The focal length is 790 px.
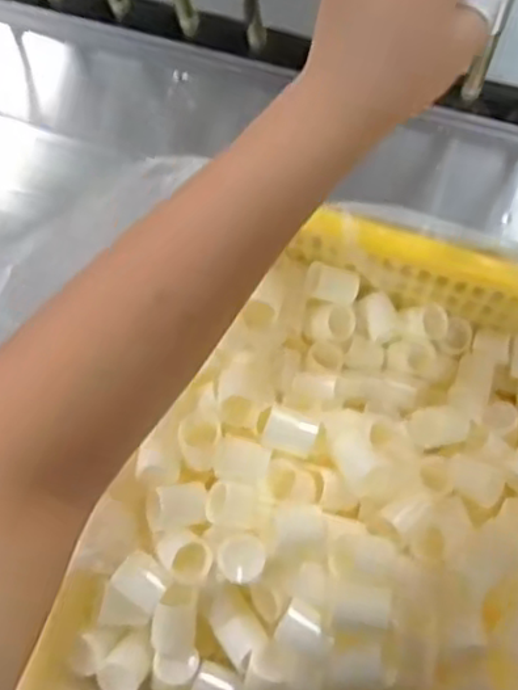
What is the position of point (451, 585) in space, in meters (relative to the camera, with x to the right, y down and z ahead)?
(0.117, 0.146, 0.485)

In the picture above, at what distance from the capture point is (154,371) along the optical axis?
0.33 meters

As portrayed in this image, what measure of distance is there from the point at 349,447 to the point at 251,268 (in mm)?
211

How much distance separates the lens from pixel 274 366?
22.41 inches

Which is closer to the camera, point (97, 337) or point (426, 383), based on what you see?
point (97, 337)

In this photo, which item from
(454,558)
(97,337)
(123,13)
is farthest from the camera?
(123,13)

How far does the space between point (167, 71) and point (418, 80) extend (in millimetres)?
287

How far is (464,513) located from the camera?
51.7cm

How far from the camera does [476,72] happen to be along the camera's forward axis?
491 millimetres

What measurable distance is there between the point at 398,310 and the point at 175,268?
12.35 inches

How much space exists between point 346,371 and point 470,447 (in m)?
0.11

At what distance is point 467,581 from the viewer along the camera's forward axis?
1.607 feet

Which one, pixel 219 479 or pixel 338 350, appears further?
pixel 338 350

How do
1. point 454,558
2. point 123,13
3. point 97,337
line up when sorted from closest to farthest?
point 97,337 → point 454,558 → point 123,13

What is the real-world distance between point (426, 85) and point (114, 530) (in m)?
0.33

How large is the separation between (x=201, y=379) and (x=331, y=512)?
119mm

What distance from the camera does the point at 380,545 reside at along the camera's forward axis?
0.49 m

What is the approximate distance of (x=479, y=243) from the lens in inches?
19.68

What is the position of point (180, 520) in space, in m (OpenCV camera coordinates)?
(-0.048, 0.109, 0.515)

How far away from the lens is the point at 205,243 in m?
0.33

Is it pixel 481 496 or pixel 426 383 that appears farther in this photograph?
pixel 426 383

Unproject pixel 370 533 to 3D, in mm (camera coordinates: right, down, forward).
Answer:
(70, 116, 498)

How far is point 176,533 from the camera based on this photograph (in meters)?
0.52
